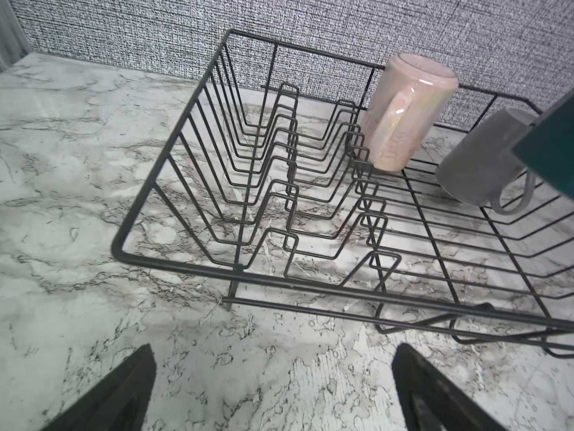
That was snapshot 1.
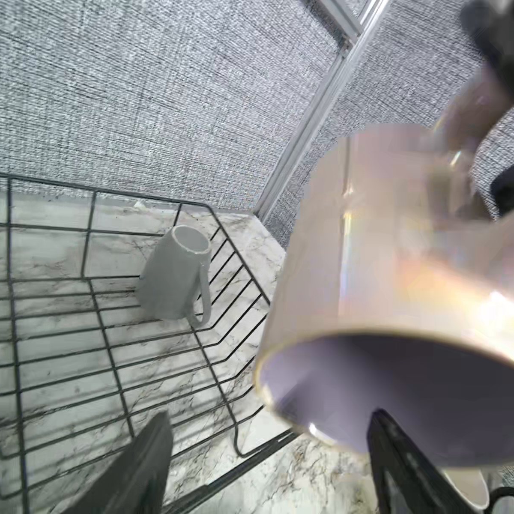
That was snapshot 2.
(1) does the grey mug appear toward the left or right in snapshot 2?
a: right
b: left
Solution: b
